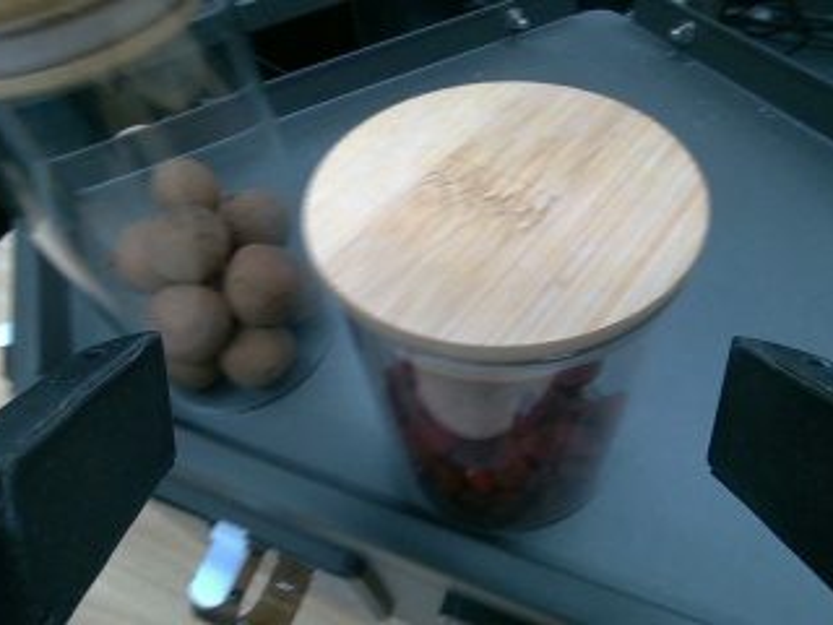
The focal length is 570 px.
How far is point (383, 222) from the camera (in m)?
0.096
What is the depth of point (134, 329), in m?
0.151
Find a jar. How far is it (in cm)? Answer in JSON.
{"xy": [108, 84], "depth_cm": 9.6}
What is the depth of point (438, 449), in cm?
11.9
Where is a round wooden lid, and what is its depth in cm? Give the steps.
Pixel: (506, 201)
Endpoints: (303, 222), (706, 222)
Size in the image = 706 - 303 = 403 px
Physical size ~ 6.5 cm
Distance from the camera = focal length * physical size / size in the image = 570 * 6.5 / 403 = 9.2 cm
